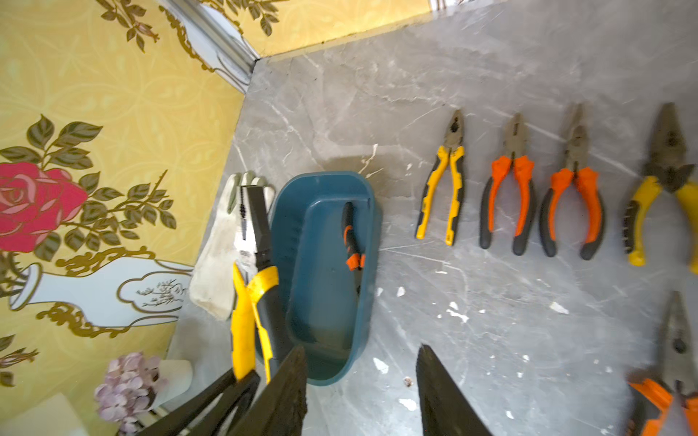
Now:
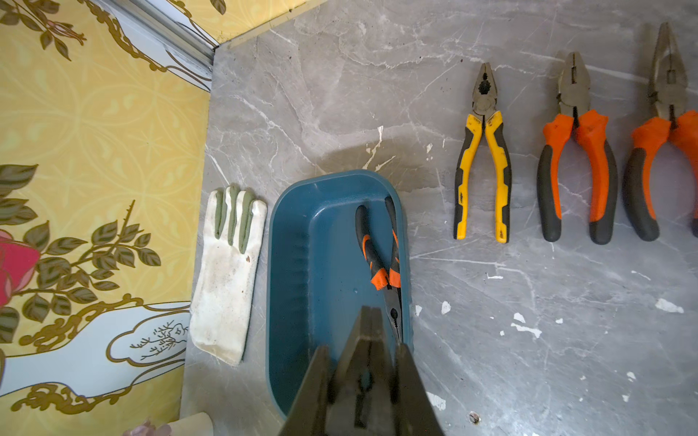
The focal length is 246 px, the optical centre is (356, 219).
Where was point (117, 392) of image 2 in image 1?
[117, 329]
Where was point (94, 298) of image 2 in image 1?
[118, 242]
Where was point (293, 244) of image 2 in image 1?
[290, 224]
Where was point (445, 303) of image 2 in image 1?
[401, 288]
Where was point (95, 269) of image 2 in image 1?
[124, 219]
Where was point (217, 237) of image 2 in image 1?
[228, 212]
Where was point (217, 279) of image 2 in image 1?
[221, 247]
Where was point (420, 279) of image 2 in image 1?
[385, 267]
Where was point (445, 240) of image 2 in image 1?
[409, 239]
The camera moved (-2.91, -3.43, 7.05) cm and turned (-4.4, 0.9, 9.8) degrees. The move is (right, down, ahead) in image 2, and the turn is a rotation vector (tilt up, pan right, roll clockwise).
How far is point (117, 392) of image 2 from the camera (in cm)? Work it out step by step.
Same point in image 1: (117, 329)
Lens distortion: small, but non-square pixels can throw off triangulation
Estimated depth: about 40.9 cm
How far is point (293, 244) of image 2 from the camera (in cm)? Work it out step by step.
Same point in image 1: (290, 224)
Lens distortion: small
With the camera's turn undone = (290, 224) rotated by (4.4, -0.9, -9.8) degrees = (286, 217)
Parallax in y = 217 - 244 = -27 px
Pixels from centre = 217 - 219 = -2 px
Depth = (focal length * move down - pixels from centre * move ahead) / parallax = (246 * (-3.43) - (-2) * 7.05) / (-27) = (-843.78 - (-14.1)) / (-27) = -829.68 / (-27) = 30.7 cm
